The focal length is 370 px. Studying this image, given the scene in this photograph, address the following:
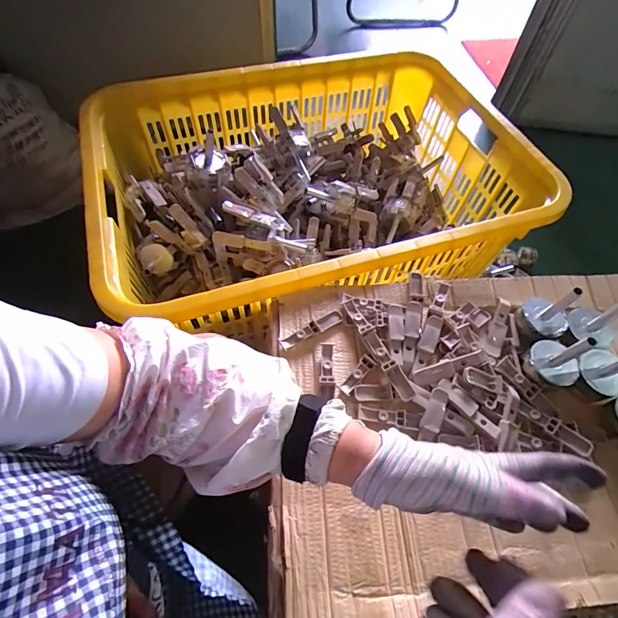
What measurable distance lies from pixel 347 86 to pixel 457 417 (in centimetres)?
87.1

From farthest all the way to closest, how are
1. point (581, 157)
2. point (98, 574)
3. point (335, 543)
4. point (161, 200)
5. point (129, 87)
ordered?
point (581, 157) > point (129, 87) > point (161, 200) > point (335, 543) > point (98, 574)

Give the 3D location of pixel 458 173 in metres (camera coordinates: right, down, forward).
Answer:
(0.378, -0.341, 0.940)

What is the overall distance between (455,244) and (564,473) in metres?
0.396

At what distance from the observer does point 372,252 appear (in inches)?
22.41

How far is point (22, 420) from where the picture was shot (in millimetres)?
229

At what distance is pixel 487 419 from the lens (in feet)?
1.502

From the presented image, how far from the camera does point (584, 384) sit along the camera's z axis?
1.604 feet

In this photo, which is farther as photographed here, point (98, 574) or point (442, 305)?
point (442, 305)

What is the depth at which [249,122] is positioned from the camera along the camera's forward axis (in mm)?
995

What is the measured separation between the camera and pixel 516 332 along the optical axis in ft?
1.716

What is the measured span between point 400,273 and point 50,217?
1.077 m

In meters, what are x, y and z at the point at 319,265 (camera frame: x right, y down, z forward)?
(0.016, -0.064, 0.553)

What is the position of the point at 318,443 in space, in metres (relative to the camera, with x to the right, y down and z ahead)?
(0.008, 0.107, 0.296)

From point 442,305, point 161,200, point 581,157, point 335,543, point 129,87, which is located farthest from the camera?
point 581,157

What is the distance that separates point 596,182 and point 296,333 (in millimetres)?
1623

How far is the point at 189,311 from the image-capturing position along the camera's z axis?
1.672 feet

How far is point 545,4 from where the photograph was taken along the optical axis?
46.77 inches

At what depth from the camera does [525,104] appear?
4.515 feet

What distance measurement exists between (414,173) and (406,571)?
78.6 centimetres

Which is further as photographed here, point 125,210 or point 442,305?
point 125,210

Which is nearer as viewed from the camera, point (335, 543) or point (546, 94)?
point (335, 543)

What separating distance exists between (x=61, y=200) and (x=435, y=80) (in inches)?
43.91
